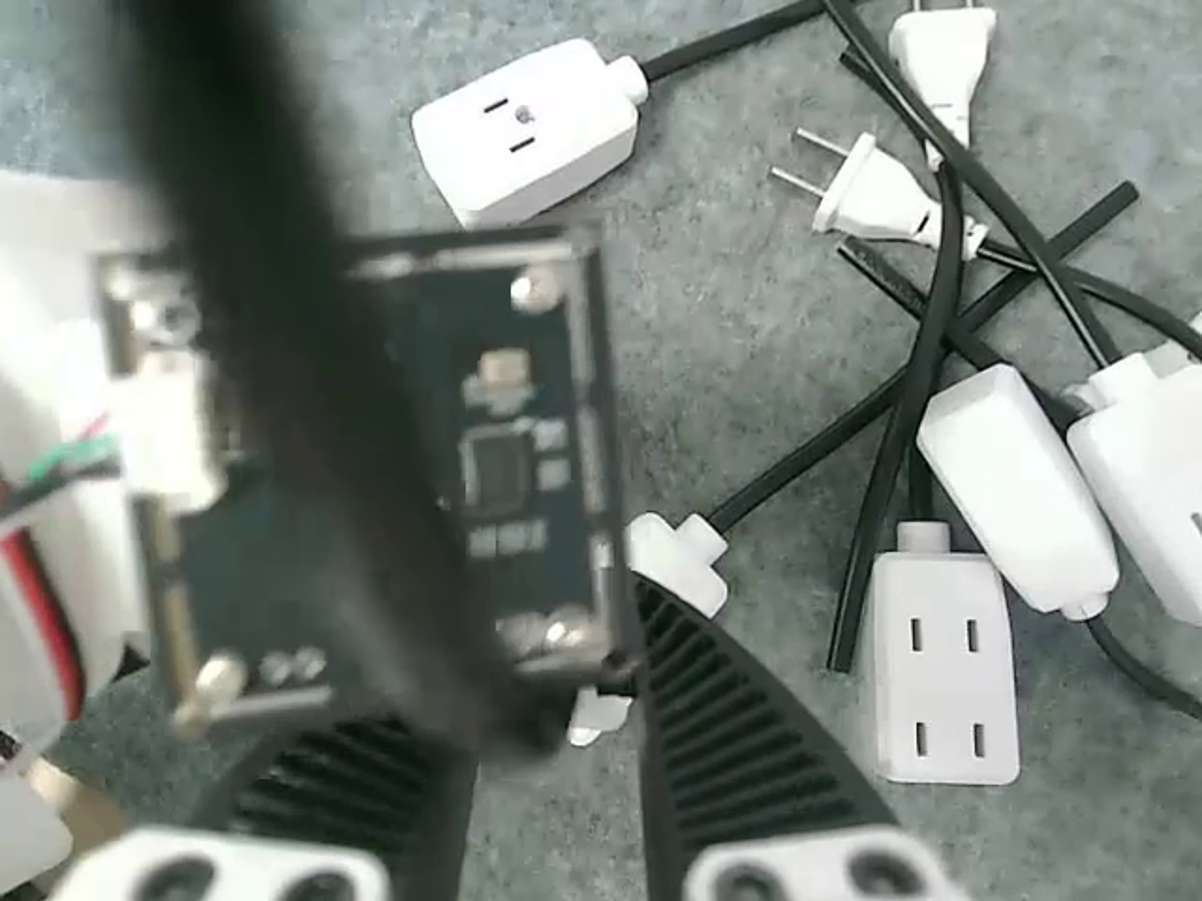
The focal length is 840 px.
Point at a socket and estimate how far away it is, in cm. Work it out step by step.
Location: (951, 678)
Edge pixels: (937, 522), (937, 783)
Size in the image = 783 − 522 = 261 px
Actual size ≈ 5.6 cm
Depth = focal length × actual size / size in the image = 840 × 5.6 / 261 = 18.0 cm
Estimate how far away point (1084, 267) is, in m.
0.209
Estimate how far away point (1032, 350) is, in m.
0.207
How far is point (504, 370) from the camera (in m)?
0.098
